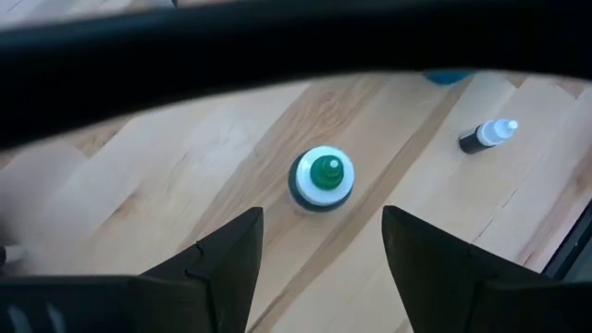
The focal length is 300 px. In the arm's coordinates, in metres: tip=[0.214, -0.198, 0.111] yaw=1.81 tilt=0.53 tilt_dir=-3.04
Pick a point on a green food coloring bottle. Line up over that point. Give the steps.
Green food coloring bottle: at (323, 178)
Spot straight below the gripper: (299, 222)
Offset right in the image ≈ 0.004 m
Offset up in the image ≈ 0.020 m
Image right, in the arm's axes = (cos(yaw), sin(yaw)) = (cos(1.81), sin(1.81)) = (-0.237, 0.972)
Image up, in the arm's axes = (-sin(yaw), cos(yaw)) = (-0.972, -0.237)
Move = offset right × image right + offset up × image up = 0.004 × (-0.237, 0.972) + 0.020 × (-0.972, -0.237) = (-0.020, -0.001) m
New position = tip + move = (0.214, -0.198) + (-0.020, -0.001) = (0.194, -0.199) m
Distance to move = √((-0.020)² + (-0.001)²) = 0.02002 m
Lined up before moving (within 0.02 m)? 0.02002 ≥ 0.02, so no
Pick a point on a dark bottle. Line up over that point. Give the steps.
Dark bottle: at (487, 135)
Spot straight below the gripper: (299, 222)
Offset right in the image ≈ 0.132 m
Offset up in the image ≈ 0.059 m
Image right, in the arm's axes = (cos(yaw), sin(yaw)) = (cos(1.81), sin(1.81)) = (-0.237, 0.972)
Image up, in the arm's axes = (-sin(yaw), cos(yaw)) = (-0.972, -0.237)
Move = offset right × image right + offset up × image up = 0.132 × (-0.237, 0.972) + 0.059 × (-0.972, -0.237) = (-0.089, 0.114) m
New position = tip + move = (0.214, -0.198) + (-0.089, 0.114) = (0.125, -0.084) m
Distance to move = √((-0.089)² + 0.114²) = 0.145 m
Lined up before moving (within 0.02 m)? 0.145 ≥ 0.02, so no
